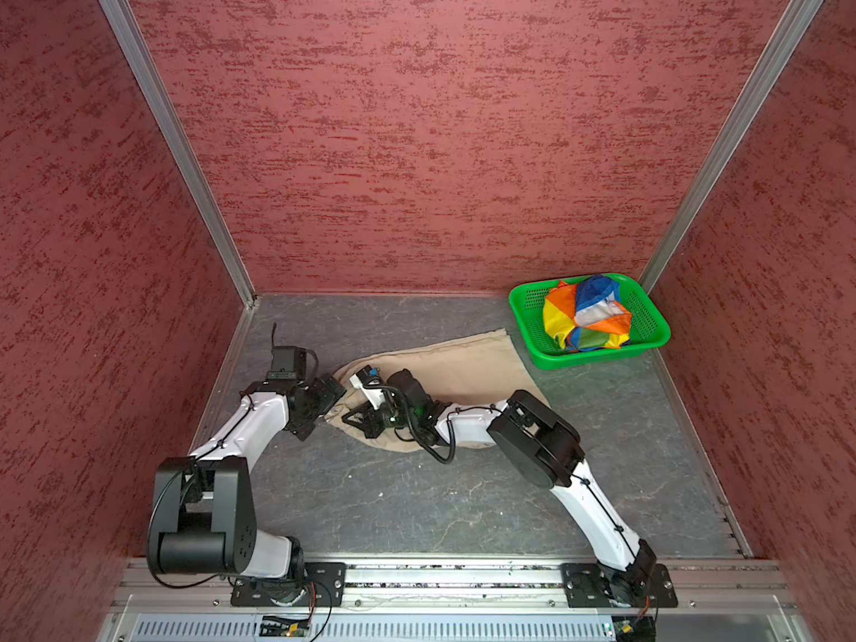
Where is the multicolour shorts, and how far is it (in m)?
(590, 314), 1.015 m
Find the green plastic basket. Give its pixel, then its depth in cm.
(599, 319), 98.2 cm
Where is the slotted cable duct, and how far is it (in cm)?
(148, 627), 71.2 cm
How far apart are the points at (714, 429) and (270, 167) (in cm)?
121.1
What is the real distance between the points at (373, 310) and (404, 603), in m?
0.738
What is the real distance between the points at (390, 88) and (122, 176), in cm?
53.5
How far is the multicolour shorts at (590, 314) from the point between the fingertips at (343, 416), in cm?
64.9
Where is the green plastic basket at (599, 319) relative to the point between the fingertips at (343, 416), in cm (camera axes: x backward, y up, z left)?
-4.3, 22.4, -60.8
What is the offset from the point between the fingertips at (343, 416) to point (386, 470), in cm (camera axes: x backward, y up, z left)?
4.2, -11.1, -10.1
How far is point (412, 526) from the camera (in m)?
0.823
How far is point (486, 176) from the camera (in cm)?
96.8
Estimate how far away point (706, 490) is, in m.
0.887
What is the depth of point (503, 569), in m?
0.786
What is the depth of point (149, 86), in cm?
80.6
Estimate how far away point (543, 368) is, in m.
1.062
